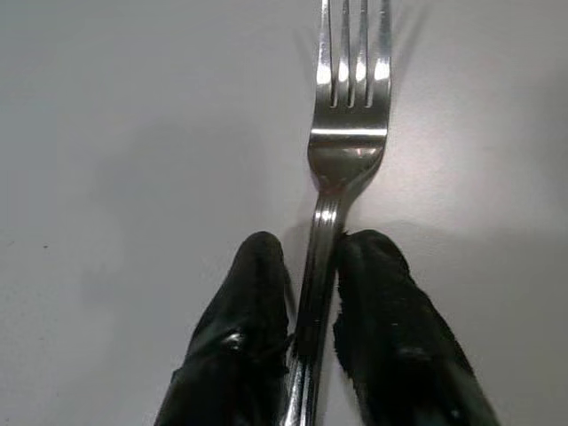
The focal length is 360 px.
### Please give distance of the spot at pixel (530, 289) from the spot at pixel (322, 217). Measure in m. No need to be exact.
0.06 metres

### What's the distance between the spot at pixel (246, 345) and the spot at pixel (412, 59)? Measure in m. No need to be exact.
0.10 metres

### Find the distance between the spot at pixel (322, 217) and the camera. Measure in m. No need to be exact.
0.10 metres

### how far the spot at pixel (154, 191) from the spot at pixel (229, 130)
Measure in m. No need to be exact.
0.03 metres

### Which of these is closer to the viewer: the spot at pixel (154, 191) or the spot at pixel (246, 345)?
the spot at pixel (246, 345)

